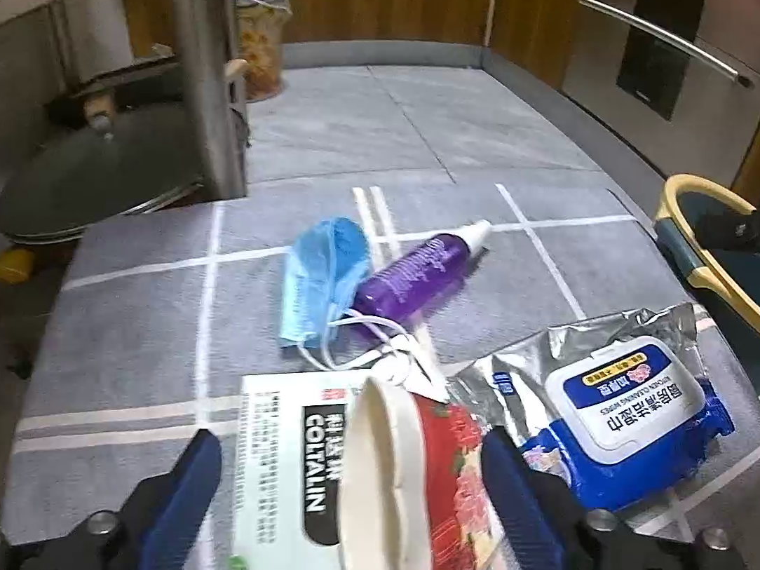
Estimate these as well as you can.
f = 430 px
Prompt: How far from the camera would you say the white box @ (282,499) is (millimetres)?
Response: 169 millimetres.

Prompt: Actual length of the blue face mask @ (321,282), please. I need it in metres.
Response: 0.075 metres.

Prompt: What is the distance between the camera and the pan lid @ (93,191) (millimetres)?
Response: 368 millimetres.

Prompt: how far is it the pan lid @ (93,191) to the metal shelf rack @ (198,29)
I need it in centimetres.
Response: 20.7 centimetres.

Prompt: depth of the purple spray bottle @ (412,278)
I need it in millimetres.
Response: 247 millimetres.

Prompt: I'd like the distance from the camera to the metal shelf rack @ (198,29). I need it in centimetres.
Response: 24.7 centimetres.

